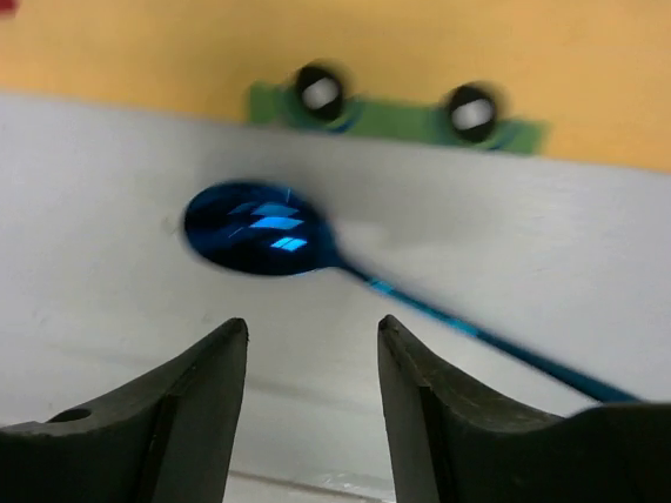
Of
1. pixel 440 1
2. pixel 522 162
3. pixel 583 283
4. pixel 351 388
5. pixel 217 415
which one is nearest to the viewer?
pixel 217 415

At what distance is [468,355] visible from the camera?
0.648ft

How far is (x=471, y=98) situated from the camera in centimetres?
14.2

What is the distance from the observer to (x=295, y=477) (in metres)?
0.262

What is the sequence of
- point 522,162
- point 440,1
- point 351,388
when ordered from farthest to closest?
1. point 351,388
2. point 522,162
3. point 440,1

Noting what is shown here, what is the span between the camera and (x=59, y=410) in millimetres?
257

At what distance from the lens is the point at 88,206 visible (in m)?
0.180

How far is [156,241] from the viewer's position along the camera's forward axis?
0.185 m

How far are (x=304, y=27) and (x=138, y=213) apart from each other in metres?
0.094

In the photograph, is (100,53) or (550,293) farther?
(550,293)

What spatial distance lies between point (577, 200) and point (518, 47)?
0.055 metres

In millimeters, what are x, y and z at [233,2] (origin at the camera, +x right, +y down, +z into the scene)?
(-30, -72, 135)

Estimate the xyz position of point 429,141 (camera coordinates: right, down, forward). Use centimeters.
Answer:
(3.0, -3.5, 15.1)

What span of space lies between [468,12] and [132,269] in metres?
0.157

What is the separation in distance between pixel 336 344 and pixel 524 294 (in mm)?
80

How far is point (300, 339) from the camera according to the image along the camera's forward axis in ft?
0.668

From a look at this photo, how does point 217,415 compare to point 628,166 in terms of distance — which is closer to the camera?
point 217,415

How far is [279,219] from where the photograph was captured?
0.166 meters

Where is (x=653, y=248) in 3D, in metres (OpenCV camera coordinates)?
(0.111, -0.001, 0.162)

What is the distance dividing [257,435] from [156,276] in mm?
107

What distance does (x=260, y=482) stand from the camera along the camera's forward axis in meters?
0.265

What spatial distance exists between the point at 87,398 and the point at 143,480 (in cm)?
21.6
